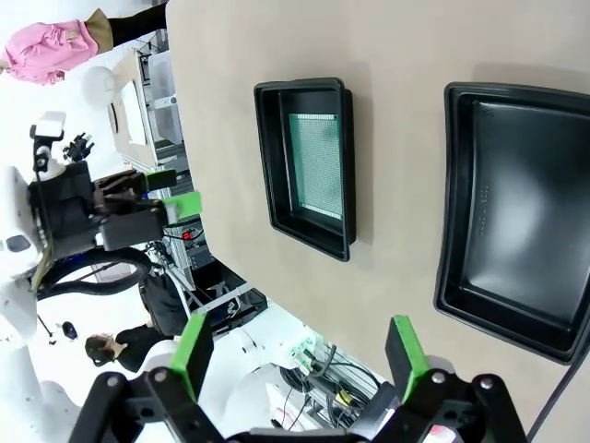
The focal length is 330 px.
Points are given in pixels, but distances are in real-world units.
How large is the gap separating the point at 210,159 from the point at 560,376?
62.0cm

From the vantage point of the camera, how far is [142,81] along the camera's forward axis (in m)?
1.268

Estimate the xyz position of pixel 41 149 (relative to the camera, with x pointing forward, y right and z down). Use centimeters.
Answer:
(21.6, -21.7, -7.0)

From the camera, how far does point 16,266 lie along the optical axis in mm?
226

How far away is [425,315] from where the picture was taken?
324 mm

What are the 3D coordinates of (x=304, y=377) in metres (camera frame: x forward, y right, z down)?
(0.826, 0.025, 0.393)

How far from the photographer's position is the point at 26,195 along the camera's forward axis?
8.79 inches

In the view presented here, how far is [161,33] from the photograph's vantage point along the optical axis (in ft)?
8.600

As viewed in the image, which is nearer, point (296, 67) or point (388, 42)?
point (388, 42)

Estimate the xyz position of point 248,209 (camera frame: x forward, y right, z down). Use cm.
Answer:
(55.0, -7.9, -3.5)

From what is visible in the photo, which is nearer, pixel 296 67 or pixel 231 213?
pixel 296 67

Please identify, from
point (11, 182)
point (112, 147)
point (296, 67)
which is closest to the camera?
point (11, 182)

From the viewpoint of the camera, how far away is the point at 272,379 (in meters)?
1.121

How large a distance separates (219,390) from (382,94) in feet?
2.190

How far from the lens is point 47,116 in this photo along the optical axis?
0.212m

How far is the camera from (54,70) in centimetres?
174.8

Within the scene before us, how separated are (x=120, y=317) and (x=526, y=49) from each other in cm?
331.8

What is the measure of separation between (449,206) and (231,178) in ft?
1.336

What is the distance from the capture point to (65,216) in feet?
0.836

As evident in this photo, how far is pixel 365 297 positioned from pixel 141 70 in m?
1.403

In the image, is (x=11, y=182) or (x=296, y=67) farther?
(x=296, y=67)

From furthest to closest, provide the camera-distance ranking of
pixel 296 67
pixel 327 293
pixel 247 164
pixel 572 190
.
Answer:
pixel 247 164
pixel 327 293
pixel 296 67
pixel 572 190

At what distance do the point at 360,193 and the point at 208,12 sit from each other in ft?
1.244
